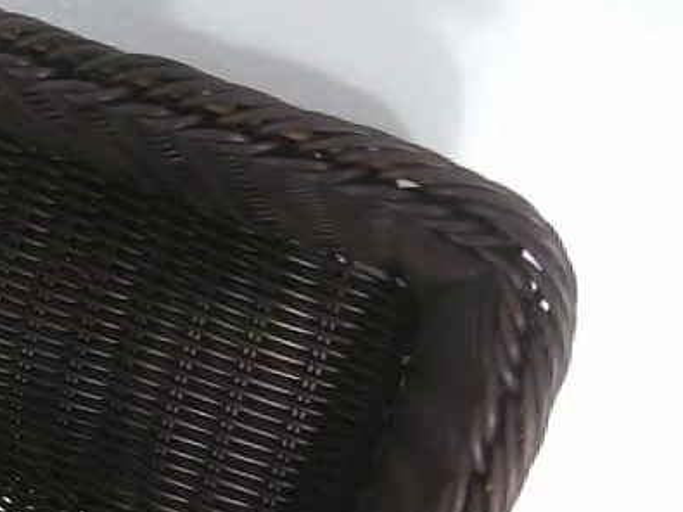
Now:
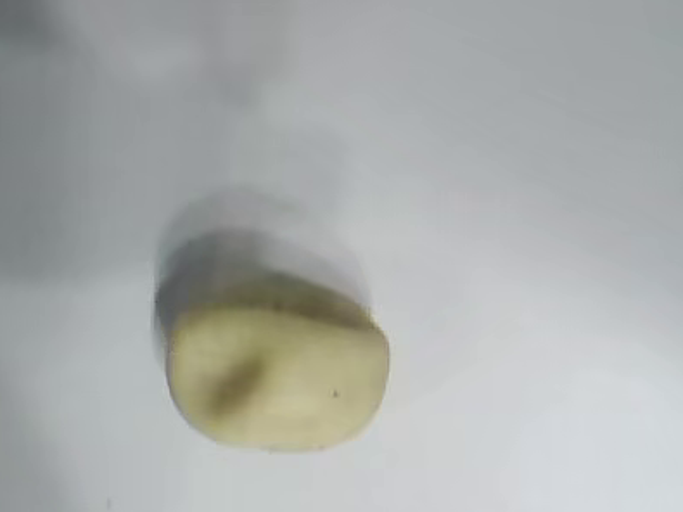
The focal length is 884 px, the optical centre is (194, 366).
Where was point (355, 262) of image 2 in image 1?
out of view
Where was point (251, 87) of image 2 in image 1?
out of view
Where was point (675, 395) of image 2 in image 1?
out of view
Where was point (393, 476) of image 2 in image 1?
out of view
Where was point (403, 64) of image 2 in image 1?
out of view
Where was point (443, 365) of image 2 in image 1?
out of view
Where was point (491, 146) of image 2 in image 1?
out of view
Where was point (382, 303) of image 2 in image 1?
out of view
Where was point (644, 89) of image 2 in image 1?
out of view
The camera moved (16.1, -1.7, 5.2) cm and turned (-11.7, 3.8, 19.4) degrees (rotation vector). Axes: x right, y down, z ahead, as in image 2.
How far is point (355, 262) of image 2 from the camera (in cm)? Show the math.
Match in image 1: out of view, so can't triangulate
Depth by eye: about 24.9 cm
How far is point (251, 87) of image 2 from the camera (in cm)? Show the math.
Match in image 1: out of view, so can't triangulate
Depth by eye: about 23.9 cm
